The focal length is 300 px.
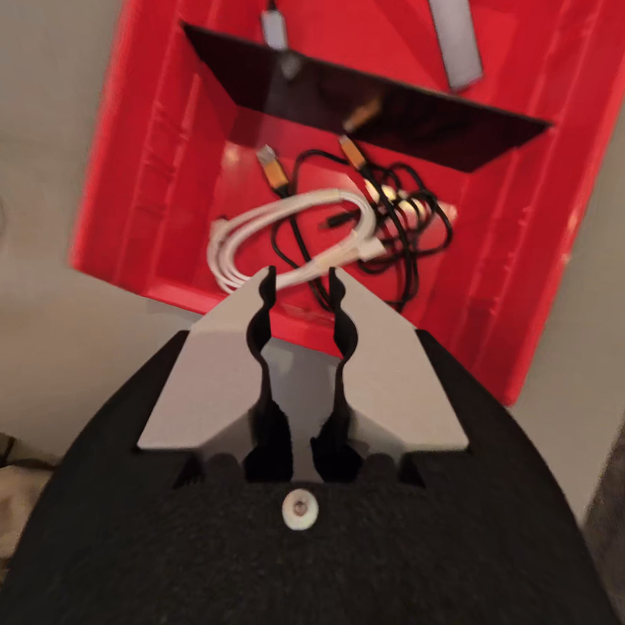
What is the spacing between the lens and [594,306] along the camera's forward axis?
0.759ft

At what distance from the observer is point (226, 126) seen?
21.8 centimetres

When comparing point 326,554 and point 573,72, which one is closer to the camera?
point 326,554

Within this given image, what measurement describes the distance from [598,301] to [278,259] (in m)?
0.242

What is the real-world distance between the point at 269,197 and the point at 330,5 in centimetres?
14.7

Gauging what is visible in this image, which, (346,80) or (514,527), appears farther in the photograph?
(346,80)

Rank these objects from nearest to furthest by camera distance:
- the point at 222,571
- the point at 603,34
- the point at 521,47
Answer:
1. the point at 222,571
2. the point at 603,34
3. the point at 521,47

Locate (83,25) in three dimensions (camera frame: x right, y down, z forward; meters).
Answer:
(-0.181, -0.227, 0.224)

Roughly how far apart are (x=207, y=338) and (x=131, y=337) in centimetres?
19.7

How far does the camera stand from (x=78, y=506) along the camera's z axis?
0.054 m

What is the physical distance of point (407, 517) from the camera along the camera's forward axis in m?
0.050

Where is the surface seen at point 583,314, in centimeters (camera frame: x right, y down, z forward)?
(20.2, 0.1, 23.2)

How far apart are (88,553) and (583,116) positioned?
216 millimetres

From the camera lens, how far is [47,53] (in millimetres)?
227

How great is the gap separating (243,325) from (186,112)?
158 mm

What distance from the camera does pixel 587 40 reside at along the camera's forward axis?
0.143 metres

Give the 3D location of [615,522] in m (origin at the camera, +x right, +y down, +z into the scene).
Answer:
(0.872, 0.602, 0.926)

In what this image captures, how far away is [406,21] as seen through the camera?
0.213 m

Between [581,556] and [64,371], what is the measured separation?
1.057 feet

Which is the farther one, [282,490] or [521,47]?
[521,47]

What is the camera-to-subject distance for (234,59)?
0.165 meters

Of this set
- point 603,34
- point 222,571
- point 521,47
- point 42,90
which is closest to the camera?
point 222,571

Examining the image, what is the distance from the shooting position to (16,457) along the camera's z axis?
1.088 feet
